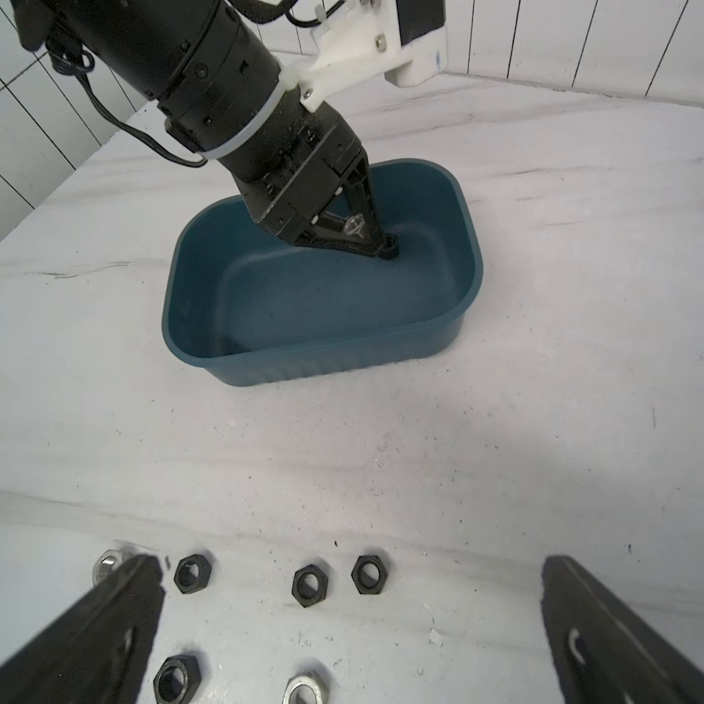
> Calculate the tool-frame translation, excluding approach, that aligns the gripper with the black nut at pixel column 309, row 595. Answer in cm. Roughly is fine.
Go 3 cm left and 16 cm down.
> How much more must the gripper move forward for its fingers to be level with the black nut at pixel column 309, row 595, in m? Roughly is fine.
About 0.10 m along the axis.
